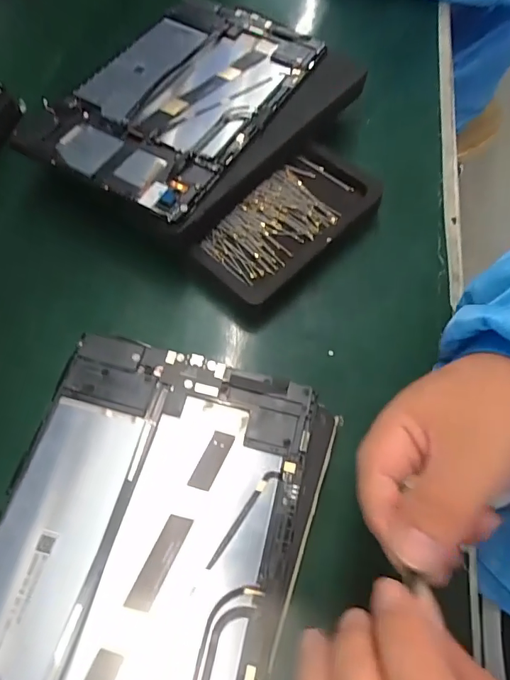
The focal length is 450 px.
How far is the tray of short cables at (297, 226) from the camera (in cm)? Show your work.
Opposite edges: (218, 282), (352, 166)
Real size ≈ 13.6 cm
Size in pixels = √((352 - 218)² + (282 - 166)²) = 177 px
Distance = focal length · real size / size in pixels = 450 · 13.6 / 177 = 34.6 cm
